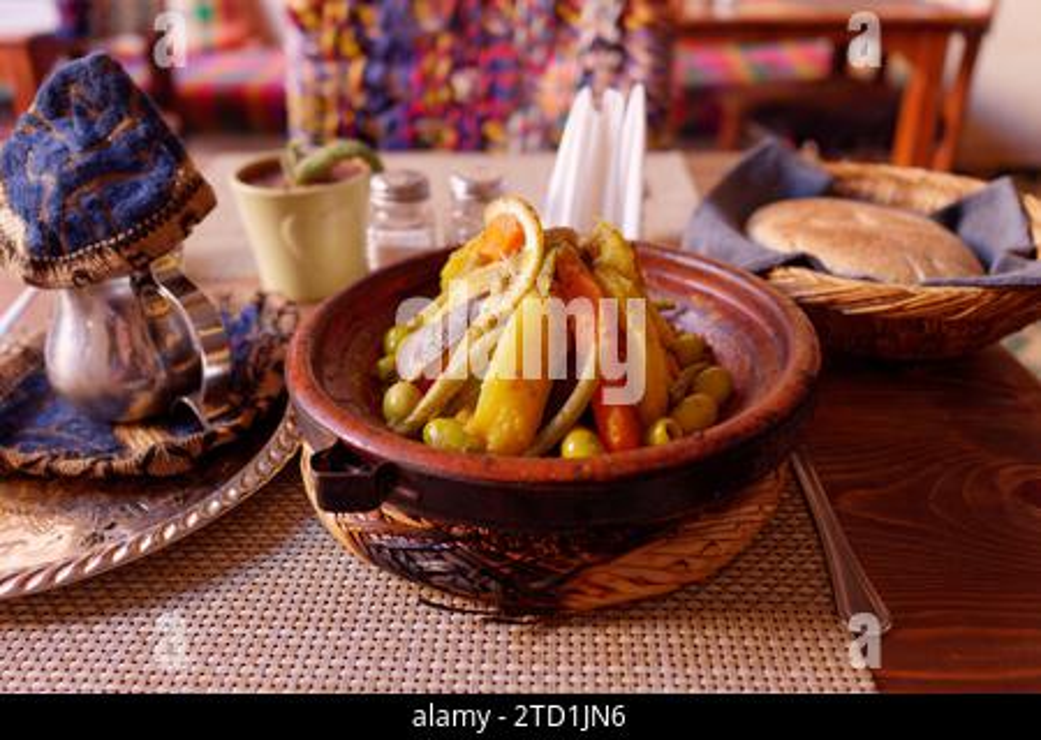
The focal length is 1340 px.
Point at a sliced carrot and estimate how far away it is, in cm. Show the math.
Position in the image: (602, 412)
Edge pixels: (567, 250), (625, 449)
Apparent size = √((625 − 567)² + (449 − 250)²) = 207 px
Real size ≈ 10.3 cm
Depth = focal length × real size / apparent size = 1340 × 10.3 / 207 = 66.7 cm
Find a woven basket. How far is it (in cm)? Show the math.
Position in the image: (560, 553)
Edge pixels: (348, 549), (759, 530)
Apparent size = √((759 − 348)² + (549 − 530)²) = 411 px
Real size ≈ 19.6 cm
Depth = focal length × real size / apparent size = 1340 × 19.6 / 411 = 63.9 cm
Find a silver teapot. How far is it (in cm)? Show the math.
Position in the image: (139, 348)
Edge pixels: (47, 338), (230, 354)
Apparent size = √((230 − 47)² + (354 − 338)²) = 184 px
Real size ≈ 10.3 cm
Depth = focal length × real size / apparent size = 1340 × 10.3 / 184 = 75.0 cm
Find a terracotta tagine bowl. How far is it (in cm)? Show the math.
Position in the image: (551, 482)
Edge pixels: (301, 431), (810, 394)
Apparent size = √((810 − 301)² + (431 − 394)²) = 510 px
Real size ≈ 23.5 cm
Depth = focal length × real size / apparent size = 1340 × 23.5 / 510 = 61.7 cm
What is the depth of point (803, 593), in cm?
66.5
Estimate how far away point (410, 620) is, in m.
0.654
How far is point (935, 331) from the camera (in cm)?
81.5
